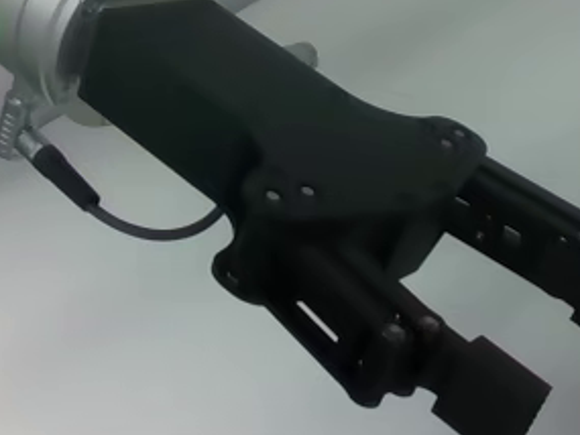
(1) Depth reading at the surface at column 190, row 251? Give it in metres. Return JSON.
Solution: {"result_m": 0.551}
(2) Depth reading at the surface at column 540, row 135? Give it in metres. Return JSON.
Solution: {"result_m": 0.499}
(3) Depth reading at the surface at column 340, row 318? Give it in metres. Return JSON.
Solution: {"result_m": 0.265}
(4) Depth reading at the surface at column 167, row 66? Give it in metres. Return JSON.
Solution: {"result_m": 0.293}
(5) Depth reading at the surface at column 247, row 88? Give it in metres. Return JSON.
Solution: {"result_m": 0.291}
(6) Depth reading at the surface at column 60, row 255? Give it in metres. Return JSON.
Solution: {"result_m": 0.603}
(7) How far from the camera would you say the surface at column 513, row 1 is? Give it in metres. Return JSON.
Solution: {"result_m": 0.597}
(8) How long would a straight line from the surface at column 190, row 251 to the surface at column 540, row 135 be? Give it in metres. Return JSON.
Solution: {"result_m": 0.163}
